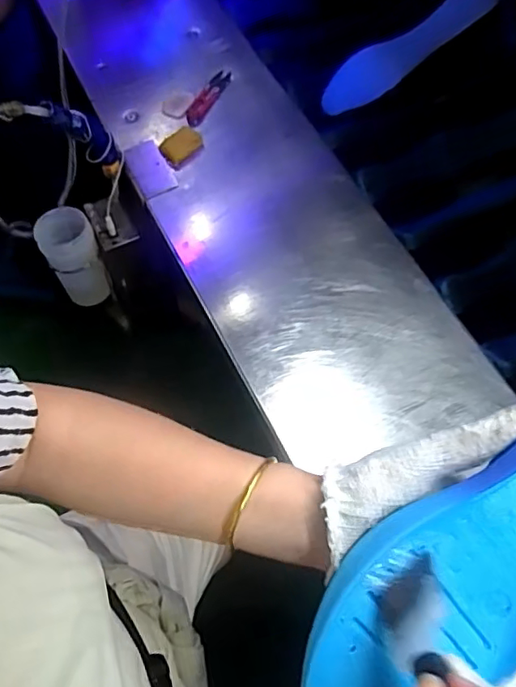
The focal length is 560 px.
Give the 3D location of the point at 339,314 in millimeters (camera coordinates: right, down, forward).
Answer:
(87, -30, 627)

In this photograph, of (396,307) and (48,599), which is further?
(396,307)

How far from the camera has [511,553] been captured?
300mm

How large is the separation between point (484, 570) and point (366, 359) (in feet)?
1.047

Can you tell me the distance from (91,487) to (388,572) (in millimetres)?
177

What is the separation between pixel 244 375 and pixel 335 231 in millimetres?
218

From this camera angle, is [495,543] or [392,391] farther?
[392,391]

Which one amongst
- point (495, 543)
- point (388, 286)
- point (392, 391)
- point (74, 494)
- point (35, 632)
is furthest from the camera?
point (388, 286)

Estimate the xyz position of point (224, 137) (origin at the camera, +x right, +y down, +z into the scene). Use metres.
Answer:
(-0.045, -0.265, 0.757)

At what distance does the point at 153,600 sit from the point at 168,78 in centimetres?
67.9

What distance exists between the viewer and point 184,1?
90.3 centimetres

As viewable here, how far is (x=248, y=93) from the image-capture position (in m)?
0.798

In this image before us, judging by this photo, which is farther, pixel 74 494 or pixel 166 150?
pixel 166 150

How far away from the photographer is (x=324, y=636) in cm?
28.5

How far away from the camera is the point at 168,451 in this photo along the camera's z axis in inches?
12.85

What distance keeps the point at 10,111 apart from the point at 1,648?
1.742 ft

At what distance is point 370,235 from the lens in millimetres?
678

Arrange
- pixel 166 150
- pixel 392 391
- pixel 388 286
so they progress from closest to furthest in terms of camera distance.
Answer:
pixel 392 391
pixel 388 286
pixel 166 150

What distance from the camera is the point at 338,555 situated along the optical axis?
30.6 cm

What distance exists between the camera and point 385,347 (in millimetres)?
608

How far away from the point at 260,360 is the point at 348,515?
11.86 inches

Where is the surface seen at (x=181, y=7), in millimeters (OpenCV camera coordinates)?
(-119, -503, 895)

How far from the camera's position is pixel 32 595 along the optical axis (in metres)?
0.217
